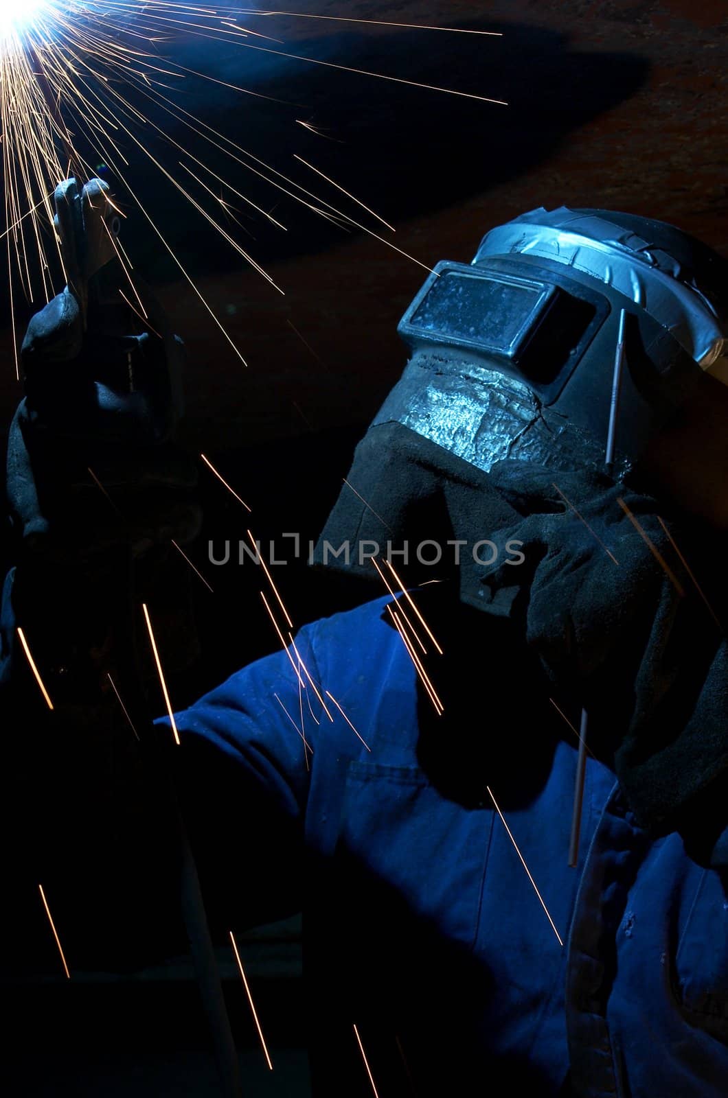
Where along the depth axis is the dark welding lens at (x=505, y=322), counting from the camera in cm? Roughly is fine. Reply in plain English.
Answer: The depth of the dark welding lens at (x=505, y=322) is 89 centimetres.
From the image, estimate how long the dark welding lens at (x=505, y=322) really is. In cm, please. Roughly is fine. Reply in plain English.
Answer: End to end, the dark welding lens at (x=505, y=322) spans about 12 centimetres.
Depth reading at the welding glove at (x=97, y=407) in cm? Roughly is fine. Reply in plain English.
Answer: From where the picture was taken, the welding glove at (x=97, y=407) is about 82 centimetres away.
